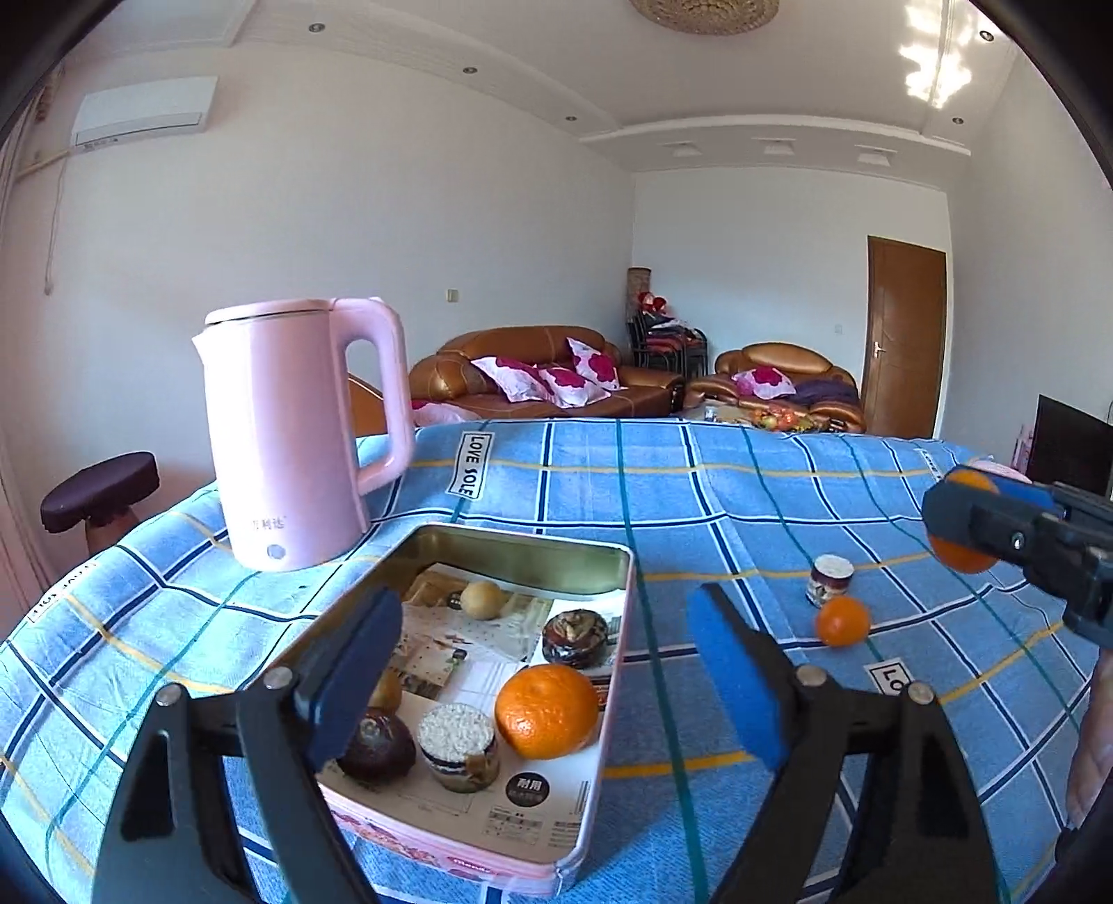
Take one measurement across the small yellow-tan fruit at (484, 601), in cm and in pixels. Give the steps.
True size ≈ 2.6 cm
Opposite edges: (463, 591), (501, 610)
Size in pixels = √((501 − 463)² + (610 − 591)²) = 42 px
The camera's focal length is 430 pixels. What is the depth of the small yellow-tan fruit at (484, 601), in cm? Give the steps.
Depth = focal length × true size ÷ size in pixels = 430 × 2.6 ÷ 42 = 26.6 cm
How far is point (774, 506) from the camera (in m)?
0.38
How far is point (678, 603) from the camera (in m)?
0.27
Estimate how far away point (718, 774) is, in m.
0.15
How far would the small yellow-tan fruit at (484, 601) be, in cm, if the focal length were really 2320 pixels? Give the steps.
Depth = focal length × true size ÷ size in pixels = 2320 × 2.6 ÷ 42 = 143.6 cm
